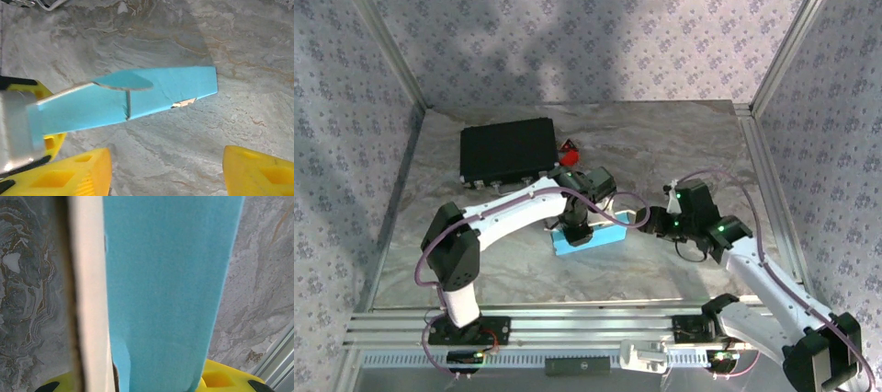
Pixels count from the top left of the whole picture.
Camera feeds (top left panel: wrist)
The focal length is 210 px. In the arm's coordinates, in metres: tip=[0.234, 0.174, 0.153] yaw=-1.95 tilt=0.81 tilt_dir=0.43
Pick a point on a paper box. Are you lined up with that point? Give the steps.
Paper box: pixel (127, 96)
Where the gripper would land if lowered vertically: (254, 122)
Offset right in the picture ≈ -0.038 m
Offset up in the picture ≈ 0.027 m
Picture right, in the arm's axes = (cos(yaw), sin(yaw)) = (cos(-1.95), sin(-1.95)) = (-0.370, -0.929)
Picture up, in the arm's axes = (-sin(yaw), cos(yaw)) = (0.929, -0.370)
Move = offset right · picture right + offset up · picture up = -0.038 · (-0.370, -0.929) + 0.027 · (0.929, -0.370) = (0.039, 0.025) m
New position = tip + move = (0.234, 0.174) + (0.039, 0.025) = (0.273, 0.199) m
Length of the move = √(0.039² + 0.025²) = 0.046 m
Lined up (within 0.02 m)? 0.046 ≥ 0.02, so no
